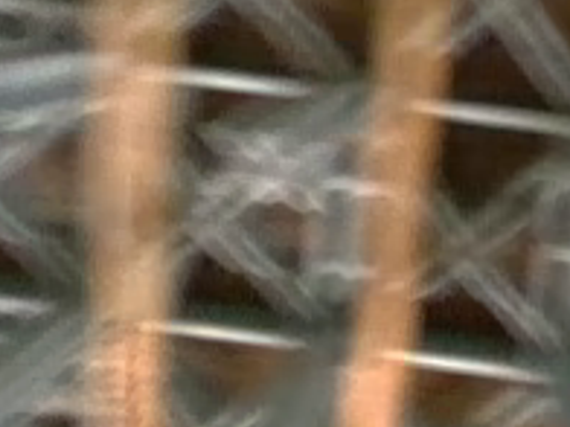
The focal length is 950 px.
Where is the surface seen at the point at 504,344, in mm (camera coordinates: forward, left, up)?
(206, -49, -29)

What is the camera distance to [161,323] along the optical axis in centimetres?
22.1

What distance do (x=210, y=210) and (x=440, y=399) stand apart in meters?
0.066

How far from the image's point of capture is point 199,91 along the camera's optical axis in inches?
8.27

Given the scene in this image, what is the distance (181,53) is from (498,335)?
9.0cm

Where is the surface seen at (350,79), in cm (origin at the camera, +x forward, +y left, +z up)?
(20.1, -1.4, 2.8)

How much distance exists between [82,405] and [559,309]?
0.114m

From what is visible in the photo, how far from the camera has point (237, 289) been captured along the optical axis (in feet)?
0.715

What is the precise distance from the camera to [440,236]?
0.668 ft

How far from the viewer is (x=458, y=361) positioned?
20.4 centimetres

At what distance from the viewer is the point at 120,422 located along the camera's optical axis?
229 mm

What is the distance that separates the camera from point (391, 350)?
0.689ft

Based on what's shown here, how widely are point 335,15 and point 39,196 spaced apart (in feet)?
0.253

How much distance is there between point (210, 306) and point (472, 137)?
7.0 centimetres

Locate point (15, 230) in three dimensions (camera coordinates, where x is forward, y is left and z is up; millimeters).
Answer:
(226, 57, -4)

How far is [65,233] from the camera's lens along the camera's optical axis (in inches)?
8.86

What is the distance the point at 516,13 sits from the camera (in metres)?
0.192
